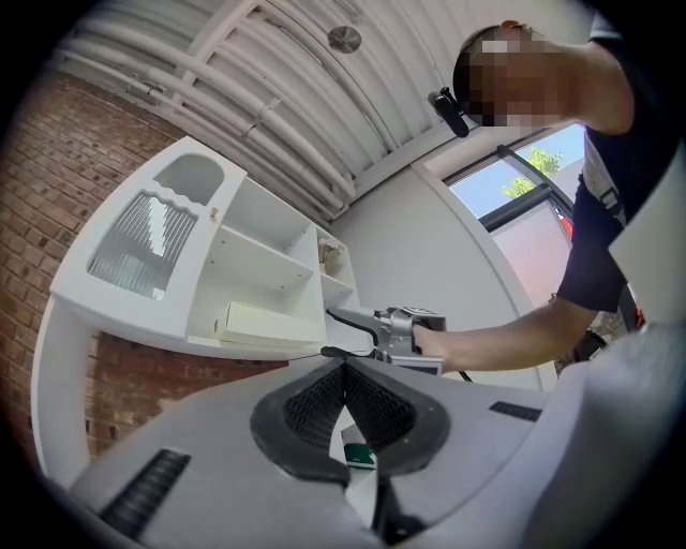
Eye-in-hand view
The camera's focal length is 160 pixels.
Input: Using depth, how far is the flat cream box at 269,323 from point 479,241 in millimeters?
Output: 1220 mm
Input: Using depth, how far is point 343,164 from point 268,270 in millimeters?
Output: 1565 mm
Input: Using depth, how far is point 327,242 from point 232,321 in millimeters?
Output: 715 mm
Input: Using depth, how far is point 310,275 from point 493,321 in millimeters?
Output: 1019 mm
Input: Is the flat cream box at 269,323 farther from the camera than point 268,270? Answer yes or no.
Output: no
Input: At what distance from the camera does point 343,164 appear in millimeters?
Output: 1594 mm
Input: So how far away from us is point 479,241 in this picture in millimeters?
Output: 869 mm
